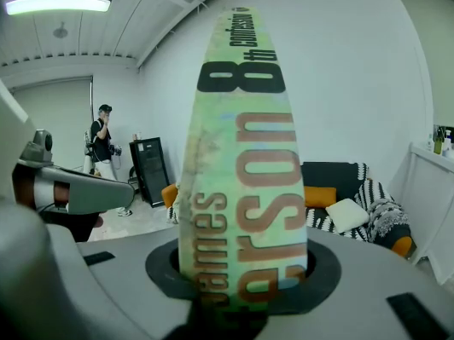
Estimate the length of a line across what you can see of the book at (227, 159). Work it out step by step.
Physical size ~ 6.0 cm
Edge pixels: (184, 162), (298, 156)
Apparent size = sqrt((298 - 184)**2 + (162 - 156)**2) = 114 px
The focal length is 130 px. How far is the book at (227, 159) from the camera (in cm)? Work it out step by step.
Depth = focal length * physical size / apparent size = 130 * 6.0 / 114 = 6.8 cm
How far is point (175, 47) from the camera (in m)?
1.519
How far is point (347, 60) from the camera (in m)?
0.655
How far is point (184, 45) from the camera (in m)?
1.420
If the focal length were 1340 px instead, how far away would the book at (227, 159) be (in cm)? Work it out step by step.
Depth = focal length * physical size / apparent size = 1340 * 6.0 / 114 = 70.5 cm
